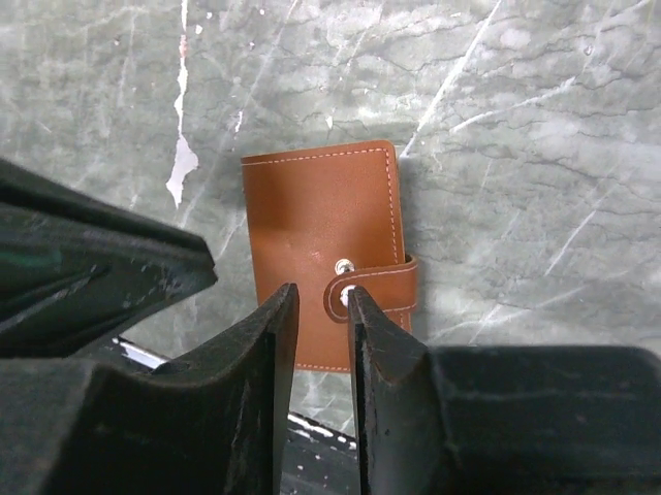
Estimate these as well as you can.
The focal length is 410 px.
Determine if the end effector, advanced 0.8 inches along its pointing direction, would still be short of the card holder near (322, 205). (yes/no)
Yes.

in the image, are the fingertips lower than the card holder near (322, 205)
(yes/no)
Yes.

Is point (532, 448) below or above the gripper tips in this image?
Below.

